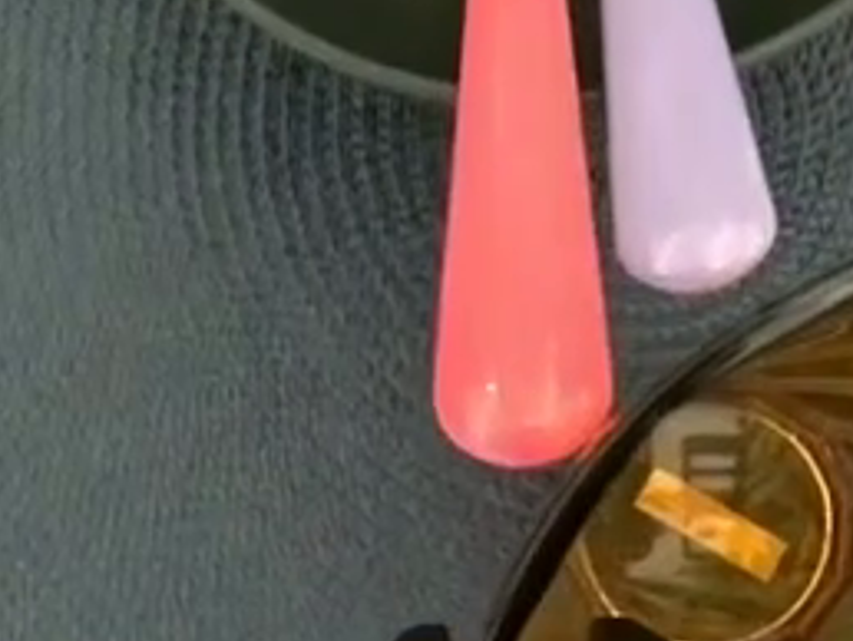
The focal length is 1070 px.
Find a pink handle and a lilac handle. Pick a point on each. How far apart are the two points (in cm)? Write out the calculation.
Pink handle: pixel (514, 176), depth ≈ 11.9 cm
Lilac handle: pixel (676, 107), depth ≈ 11.5 cm
Gap across the image ≈ 1.8 cm
Depth gap = 11.9 - 11.5 = 0.4 cm
Straight-line distance = sqrt(gap across the image^2 + depth gap^2) = sqrt(1.8^2 + 0.4^2) = 1.8 cm
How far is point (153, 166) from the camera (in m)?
0.223
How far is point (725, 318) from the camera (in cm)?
21.3
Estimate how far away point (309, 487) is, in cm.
22.7
